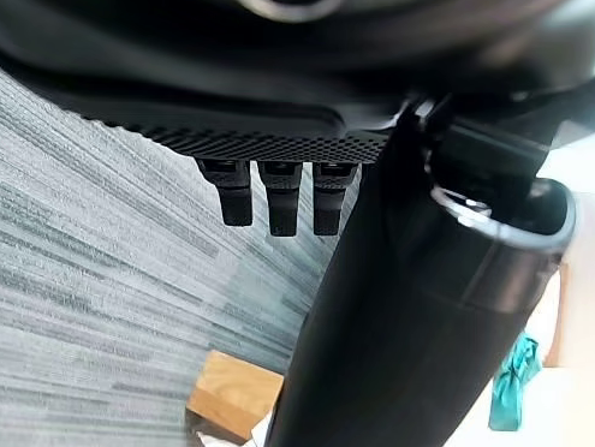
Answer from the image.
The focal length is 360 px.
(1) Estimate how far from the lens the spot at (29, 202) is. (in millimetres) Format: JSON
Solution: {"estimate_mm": 626}
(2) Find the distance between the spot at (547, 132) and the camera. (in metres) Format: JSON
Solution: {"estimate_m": 0.052}
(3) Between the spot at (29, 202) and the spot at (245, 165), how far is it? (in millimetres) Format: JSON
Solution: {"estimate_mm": 643}
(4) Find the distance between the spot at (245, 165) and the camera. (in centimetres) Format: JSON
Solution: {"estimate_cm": 13.9}
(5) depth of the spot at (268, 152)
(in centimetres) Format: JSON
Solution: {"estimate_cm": 8.9}
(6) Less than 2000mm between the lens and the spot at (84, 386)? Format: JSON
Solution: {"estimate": true}
